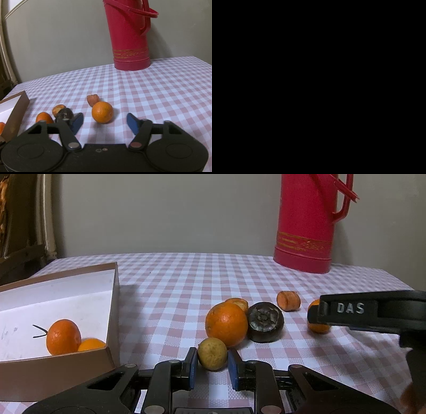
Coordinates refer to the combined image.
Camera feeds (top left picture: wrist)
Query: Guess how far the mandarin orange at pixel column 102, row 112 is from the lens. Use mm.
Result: approximately 162 millimetres
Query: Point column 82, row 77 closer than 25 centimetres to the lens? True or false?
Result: false
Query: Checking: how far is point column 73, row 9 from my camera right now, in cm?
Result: approximately 38.6 centimetres
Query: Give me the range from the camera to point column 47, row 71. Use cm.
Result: approximately 54.0 centimetres
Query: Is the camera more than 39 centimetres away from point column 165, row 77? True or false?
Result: false
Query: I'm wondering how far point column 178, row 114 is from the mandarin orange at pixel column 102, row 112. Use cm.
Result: approximately 13.8 centimetres
